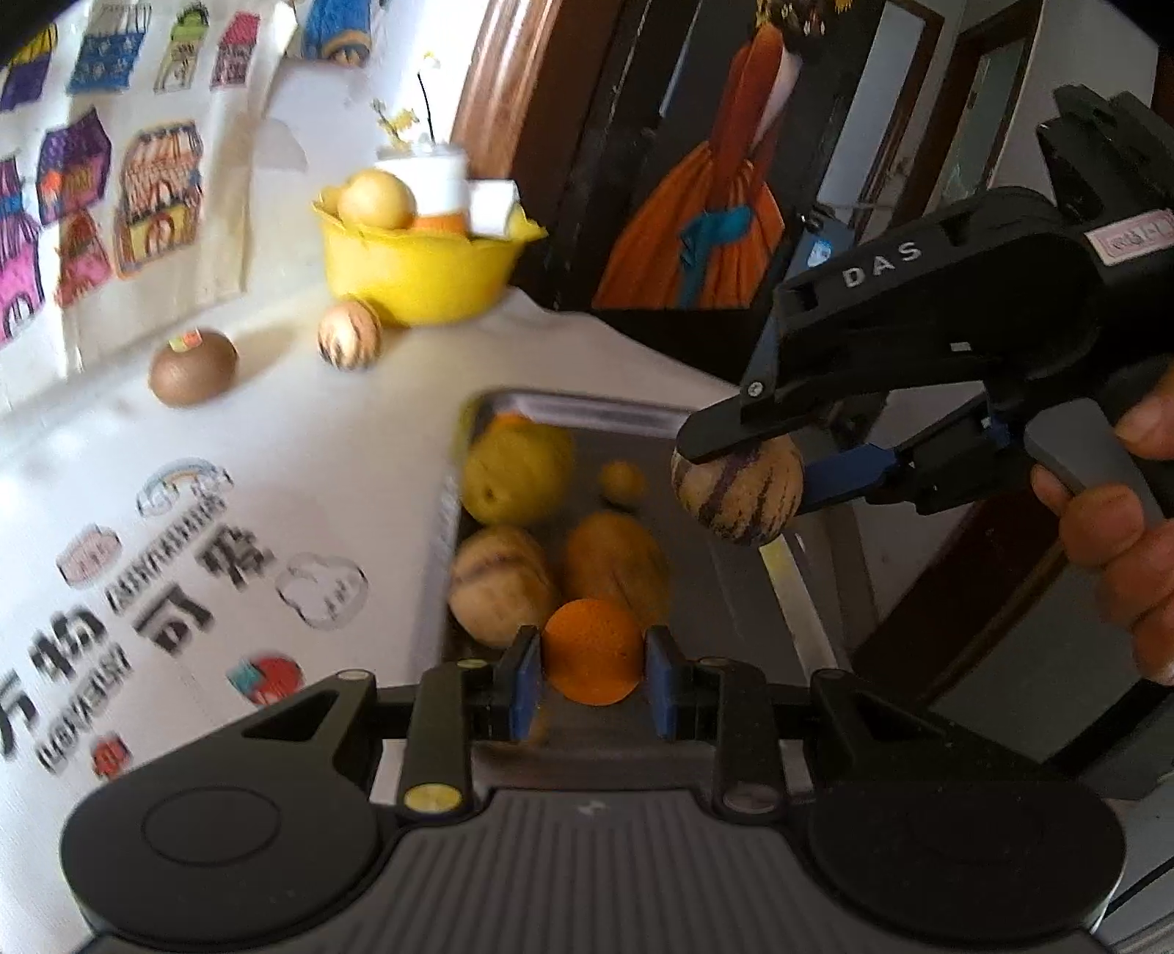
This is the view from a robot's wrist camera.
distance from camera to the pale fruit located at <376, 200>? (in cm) 33.1 cm
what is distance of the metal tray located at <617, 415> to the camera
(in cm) 38.9 cm
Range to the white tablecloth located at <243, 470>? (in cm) 26.0 cm
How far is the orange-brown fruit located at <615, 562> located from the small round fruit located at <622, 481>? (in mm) 98 mm
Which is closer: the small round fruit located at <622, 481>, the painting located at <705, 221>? The small round fruit
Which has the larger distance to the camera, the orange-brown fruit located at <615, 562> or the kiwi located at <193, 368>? The kiwi
